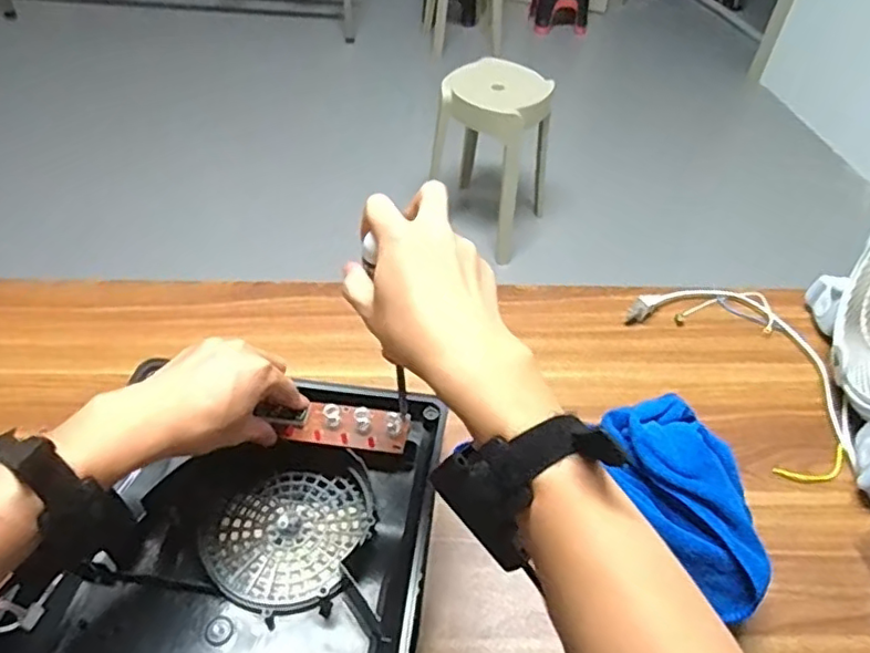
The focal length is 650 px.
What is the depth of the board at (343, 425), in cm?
52.6
